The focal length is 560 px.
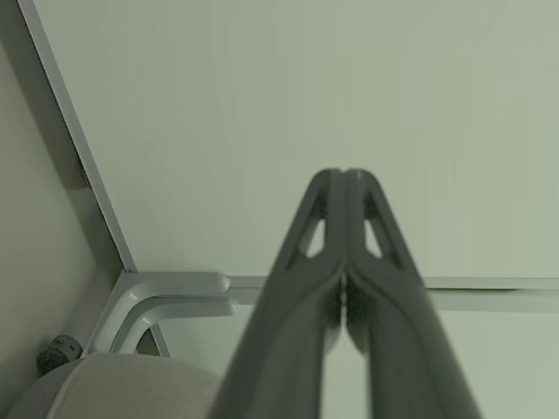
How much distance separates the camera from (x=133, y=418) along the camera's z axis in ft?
2.235

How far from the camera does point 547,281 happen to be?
850mm

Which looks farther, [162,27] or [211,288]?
[211,288]

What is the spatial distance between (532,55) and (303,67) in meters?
0.276

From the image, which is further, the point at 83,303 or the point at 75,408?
the point at 83,303

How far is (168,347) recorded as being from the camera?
1.060 metres

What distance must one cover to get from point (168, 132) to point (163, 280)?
0.996 feet

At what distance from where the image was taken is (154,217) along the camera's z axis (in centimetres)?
87.5

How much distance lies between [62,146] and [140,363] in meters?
0.357

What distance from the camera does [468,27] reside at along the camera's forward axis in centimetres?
60.5

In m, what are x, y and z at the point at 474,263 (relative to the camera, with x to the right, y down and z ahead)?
(0.306, 0.085, 0.845)

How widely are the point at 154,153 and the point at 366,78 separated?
32.1 cm

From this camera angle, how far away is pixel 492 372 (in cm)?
102.0

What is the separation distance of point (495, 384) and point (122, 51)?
88.1cm

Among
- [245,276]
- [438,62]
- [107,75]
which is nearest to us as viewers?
[438,62]

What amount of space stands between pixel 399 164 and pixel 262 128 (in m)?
0.194

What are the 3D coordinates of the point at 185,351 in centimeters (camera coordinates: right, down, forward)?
(-17.1, 26.3, 107.0)

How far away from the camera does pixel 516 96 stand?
65.3 cm

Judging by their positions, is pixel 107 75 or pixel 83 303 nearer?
pixel 107 75

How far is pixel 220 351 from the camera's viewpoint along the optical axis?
41.57 inches

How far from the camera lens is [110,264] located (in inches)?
41.04

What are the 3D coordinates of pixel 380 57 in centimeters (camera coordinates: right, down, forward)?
(12.3, -18.6, 64.7)

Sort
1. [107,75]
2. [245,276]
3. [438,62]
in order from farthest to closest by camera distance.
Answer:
1. [245,276]
2. [107,75]
3. [438,62]
